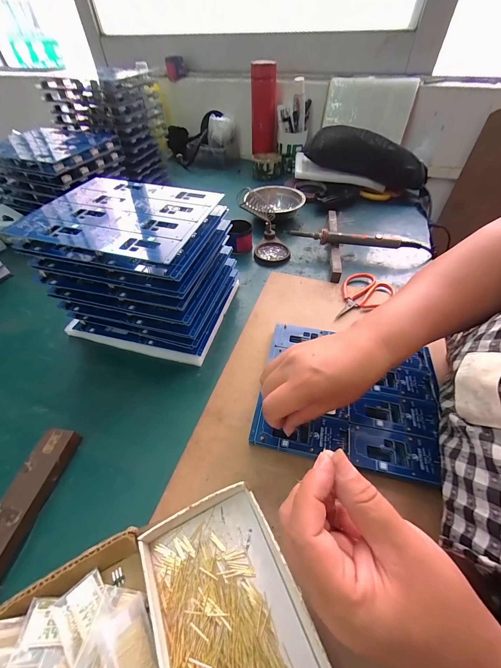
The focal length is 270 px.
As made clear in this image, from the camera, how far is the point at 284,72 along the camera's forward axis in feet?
2.118

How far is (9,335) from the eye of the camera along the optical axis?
15.11 inches

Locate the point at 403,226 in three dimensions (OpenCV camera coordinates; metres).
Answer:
(0.322, -0.227, 0.559)

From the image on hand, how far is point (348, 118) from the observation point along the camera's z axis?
0.633m

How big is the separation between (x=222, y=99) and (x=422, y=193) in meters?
0.594

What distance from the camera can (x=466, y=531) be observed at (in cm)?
17.6

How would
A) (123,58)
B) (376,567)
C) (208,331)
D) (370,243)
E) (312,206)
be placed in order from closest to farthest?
(376,567)
(208,331)
(370,243)
(312,206)
(123,58)

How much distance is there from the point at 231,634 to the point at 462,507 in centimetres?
18.2

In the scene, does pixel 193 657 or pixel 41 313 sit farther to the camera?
pixel 41 313

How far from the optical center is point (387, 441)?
10.28 inches

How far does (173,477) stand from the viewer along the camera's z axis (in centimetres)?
25.7

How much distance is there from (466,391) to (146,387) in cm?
31.4

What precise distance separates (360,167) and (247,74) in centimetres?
40.1

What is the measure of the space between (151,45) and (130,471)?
101.0cm

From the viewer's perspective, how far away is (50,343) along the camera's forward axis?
374 millimetres

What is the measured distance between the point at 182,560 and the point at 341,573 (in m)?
0.148

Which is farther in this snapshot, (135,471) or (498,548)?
(135,471)

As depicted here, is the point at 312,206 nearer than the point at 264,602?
No

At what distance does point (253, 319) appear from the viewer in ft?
1.294

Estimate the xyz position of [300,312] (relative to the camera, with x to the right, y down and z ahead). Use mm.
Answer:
(76, -32, 403)

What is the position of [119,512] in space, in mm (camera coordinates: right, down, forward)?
(-116, 158, 236)

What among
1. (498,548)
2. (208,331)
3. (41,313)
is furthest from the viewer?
(41,313)

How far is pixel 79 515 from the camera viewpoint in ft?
0.784
